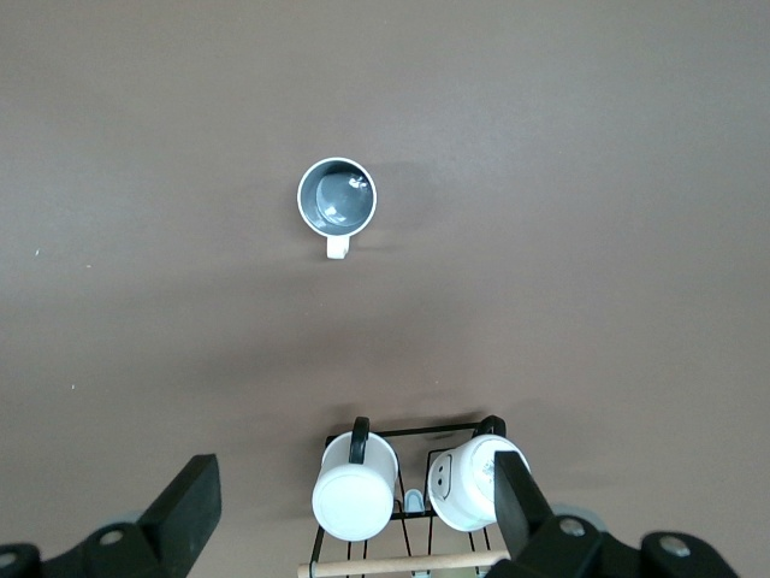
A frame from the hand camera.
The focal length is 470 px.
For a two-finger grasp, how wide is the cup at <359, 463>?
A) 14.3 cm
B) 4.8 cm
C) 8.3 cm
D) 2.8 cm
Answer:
C
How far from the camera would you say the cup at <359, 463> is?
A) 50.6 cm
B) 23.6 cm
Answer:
A
